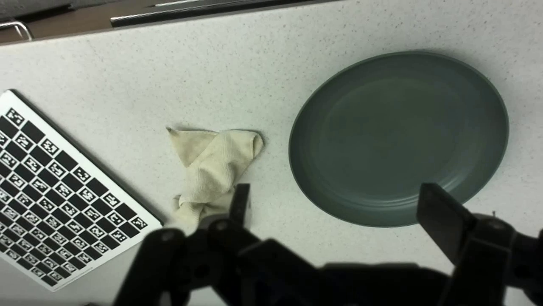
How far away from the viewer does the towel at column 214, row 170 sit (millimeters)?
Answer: 430
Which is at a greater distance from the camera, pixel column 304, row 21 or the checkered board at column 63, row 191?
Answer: checkered board at column 63, row 191
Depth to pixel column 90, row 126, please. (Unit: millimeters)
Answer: 459
